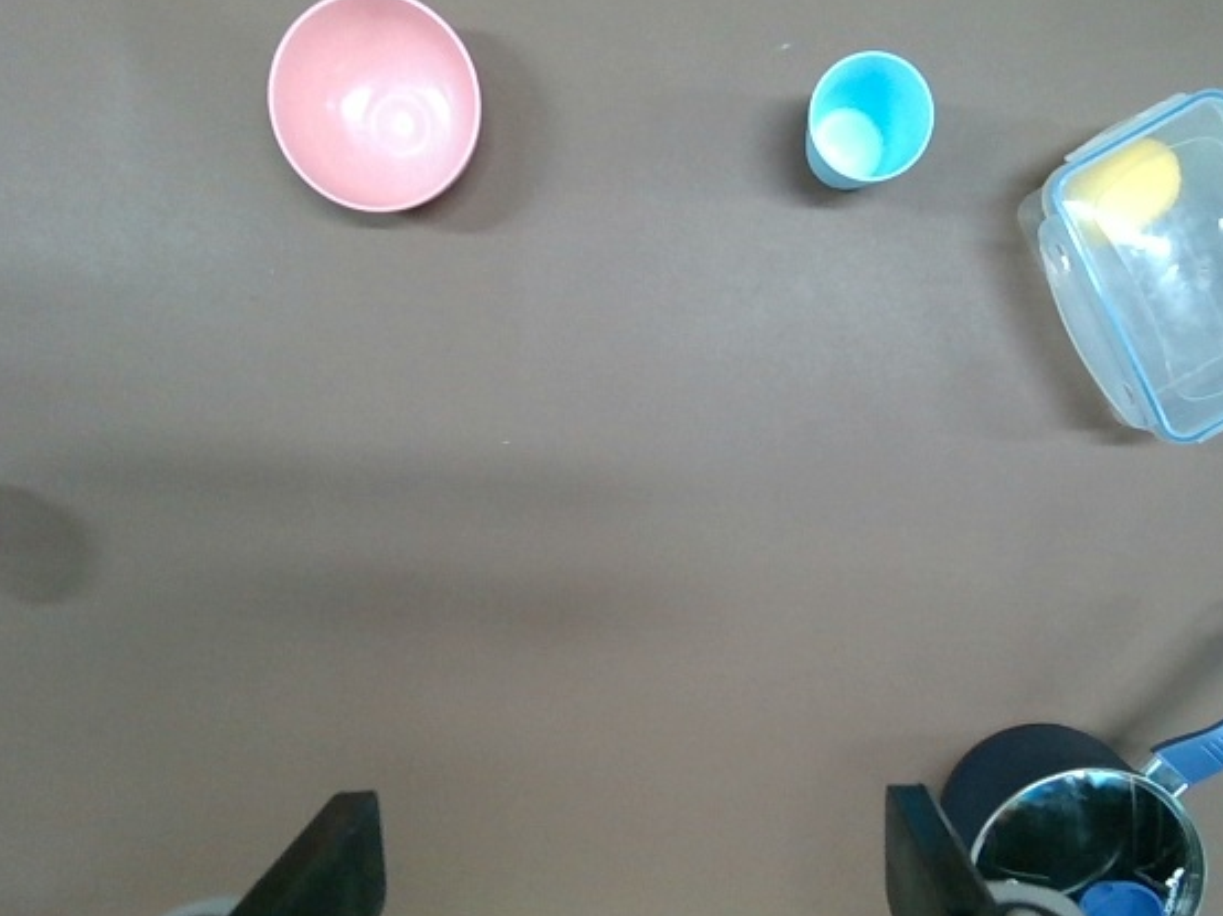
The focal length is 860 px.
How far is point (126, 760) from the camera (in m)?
0.66
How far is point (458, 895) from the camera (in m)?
0.68
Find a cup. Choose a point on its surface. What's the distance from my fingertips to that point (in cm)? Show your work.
Where the fingertips would meet: pixel (637, 797), depth ≈ 16.4 cm
Cup: pixel (873, 102), depth ≈ 57.4 cm
Forward = object depth - fingertip depth = 57.4 - 16.4 = 41.0 cm
Right of the fingertips ≈ 13.1 cm
Down from the fingertips ≈ -31.9 cm
Distance = √(forward² + right² + down²) = √(41.0² + 13.1² + (-31.9)²) = 53.6 cm
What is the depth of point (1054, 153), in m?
0.60
